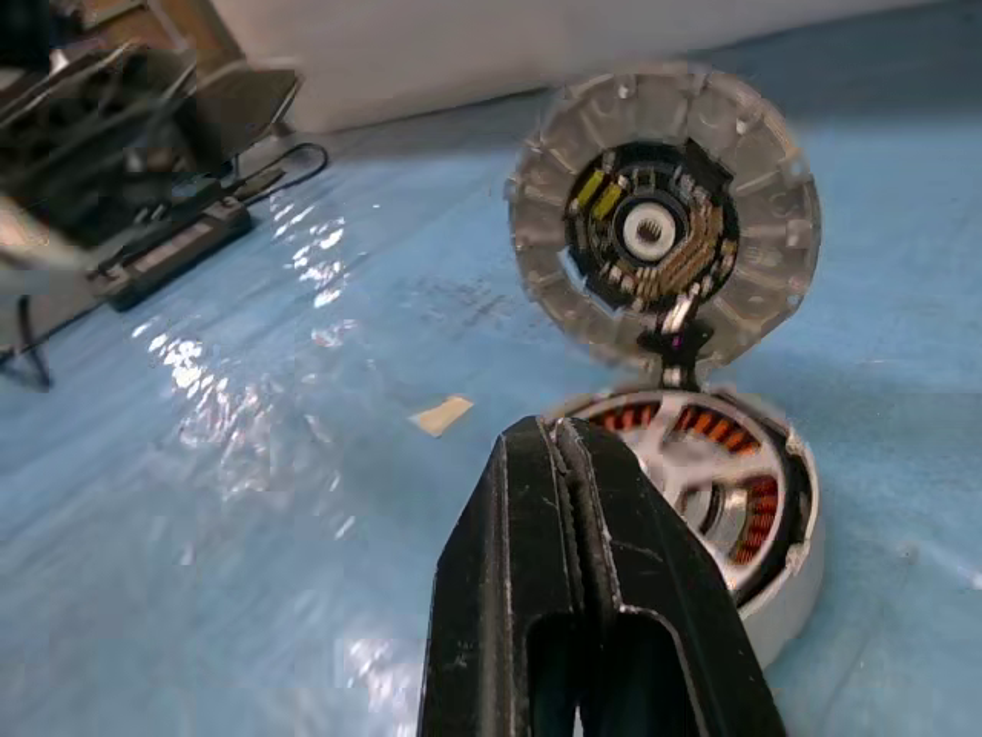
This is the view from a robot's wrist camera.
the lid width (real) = 3 inches
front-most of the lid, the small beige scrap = the lid
